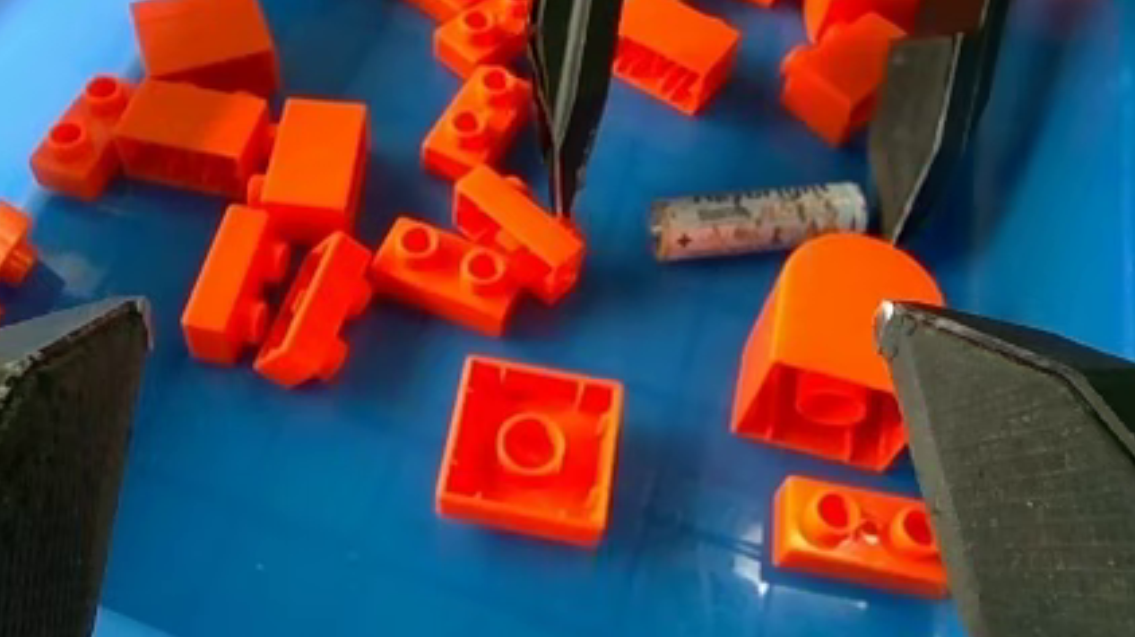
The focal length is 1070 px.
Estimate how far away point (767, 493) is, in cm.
20.1
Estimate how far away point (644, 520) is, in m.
0.20
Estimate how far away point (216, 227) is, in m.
0.23
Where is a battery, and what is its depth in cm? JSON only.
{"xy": [762, 221], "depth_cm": 22.4}
